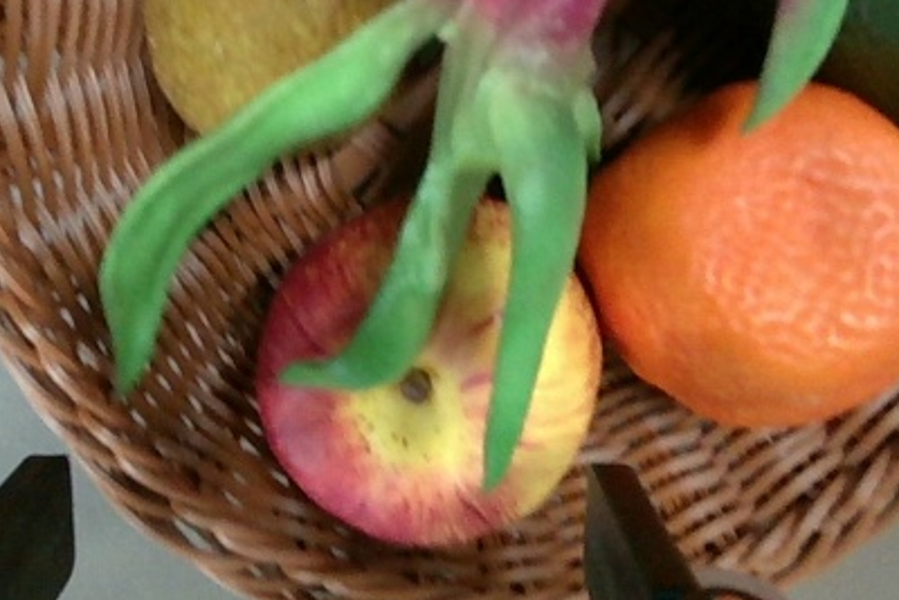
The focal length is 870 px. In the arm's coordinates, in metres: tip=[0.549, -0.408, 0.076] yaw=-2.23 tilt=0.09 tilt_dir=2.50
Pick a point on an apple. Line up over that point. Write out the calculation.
Apple: at (385, 457)
Spot straight below the gripper: (332, 492)
Offset right in the image: about 0.010 m
Offset up in the image: about 0.008 m
Image right, in the arm's axes = (cos(yaw), sin(yaw)) = (cos(-2.23), sin(-2.23)) = (-0.612, -0.790)
Image up, in the arm's axes = (-sin(yaw), cos(yaw)) = (0.790, -0.612)
Move = offset right * image right + offset up * image up = 0.010 * (-0.612, -0.790) + 0.008 * (0.790, -0.612) = (0.000, -0.013) m
New position = tip + move = (0.549, -0.408) + (0.000, -0.013) = (0.549, -0.421) m
Length of the move = sqrt(0.000^2 + (-0.013)^2) = 0.013 m
Lined up before the move (within 0.02 m)? 0.013 < 0.02, so yes
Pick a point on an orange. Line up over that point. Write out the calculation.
Orange: at (769, 266)
Spot straight below the gripper: (332, 492)
Offset right in the image: about 0.081 m
Offset up in the image: about 0.047 m
Image right, in the arm's axes = (cos(yaw), sin(yaw)) = (cos(-2.23), sin(-2.23)) = (-0.612, -0.790)
Image up, in the arm's axes = (-sin(yaw), cos(yaw)) = (0.790, -0.612)
Move = offset right * image right + offset up * image up = 0.081 * (-0.612, -0.790) + 0.047 * (0.790, -0.612) = (-0.012, -0.093) m
New position = tip + move = (0.549, -0.408) + (-0.012, -0.093) = (0.537, -0.501) m
Length of the move = sqrt((-0.012)^2 + (-0.093)^2) = 0.094 m
Lined up before the move (within 0.02 m)? 0.094 >= 0.02, so no
